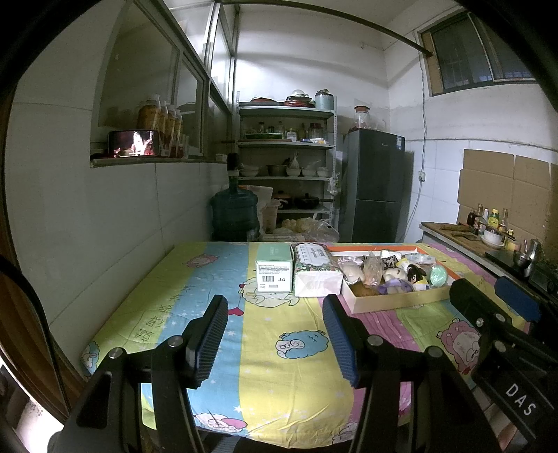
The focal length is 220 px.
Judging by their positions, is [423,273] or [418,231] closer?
[423,273]

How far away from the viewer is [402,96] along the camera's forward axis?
5.874 ft

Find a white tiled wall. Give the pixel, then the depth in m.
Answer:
[105,223], 0.297 m

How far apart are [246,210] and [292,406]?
1.044 m

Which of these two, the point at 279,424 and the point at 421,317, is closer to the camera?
the point at 279,424

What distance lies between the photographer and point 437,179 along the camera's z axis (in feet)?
5.165

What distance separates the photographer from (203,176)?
3.223ft

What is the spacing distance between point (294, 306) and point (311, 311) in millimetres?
30

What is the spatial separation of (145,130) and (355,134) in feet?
6.491

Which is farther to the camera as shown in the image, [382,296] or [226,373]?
[382,296]

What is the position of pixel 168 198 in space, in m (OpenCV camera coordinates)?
(-0.336, -0.139, 0.595)

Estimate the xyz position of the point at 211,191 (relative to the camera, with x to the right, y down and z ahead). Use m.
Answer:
(-0.373, -0.291, 1.149)

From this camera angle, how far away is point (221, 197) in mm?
1115

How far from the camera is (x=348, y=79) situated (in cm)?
200.3

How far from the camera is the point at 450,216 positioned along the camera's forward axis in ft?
4.757

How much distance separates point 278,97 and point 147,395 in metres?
2.674

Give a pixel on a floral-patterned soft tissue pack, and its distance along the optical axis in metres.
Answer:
(316, 275), 0.360 metres

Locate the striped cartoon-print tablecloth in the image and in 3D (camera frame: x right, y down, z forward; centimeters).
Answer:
(272,376), at (-0.5, 15.9, 21.8)

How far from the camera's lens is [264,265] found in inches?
14.72

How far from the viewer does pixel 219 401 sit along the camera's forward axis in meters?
0.181
